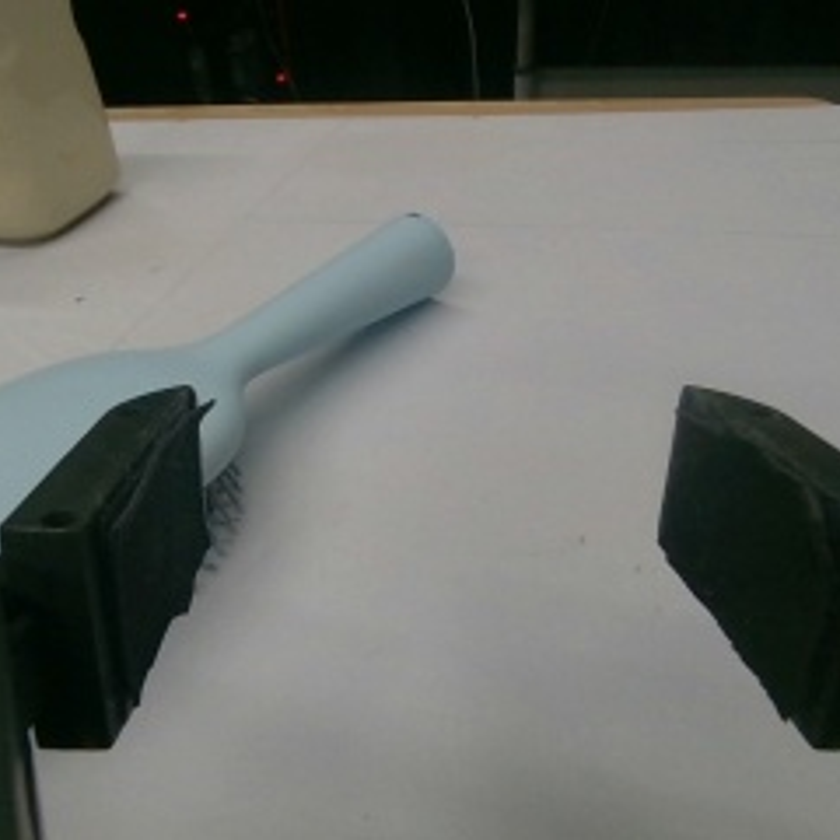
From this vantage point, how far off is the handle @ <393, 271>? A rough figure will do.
25 centimeters.
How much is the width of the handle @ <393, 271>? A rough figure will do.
I'd estimate 2 centimeters.
